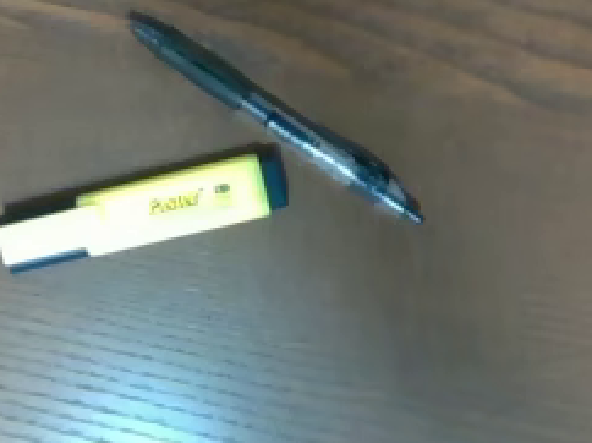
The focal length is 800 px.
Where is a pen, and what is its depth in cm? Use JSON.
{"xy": [336, 155], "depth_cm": 32.3}
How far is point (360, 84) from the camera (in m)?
0.331
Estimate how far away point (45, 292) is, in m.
0.333
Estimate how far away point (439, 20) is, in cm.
33.0
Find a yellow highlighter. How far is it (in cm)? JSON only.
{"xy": [96, 221], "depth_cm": 31.7}
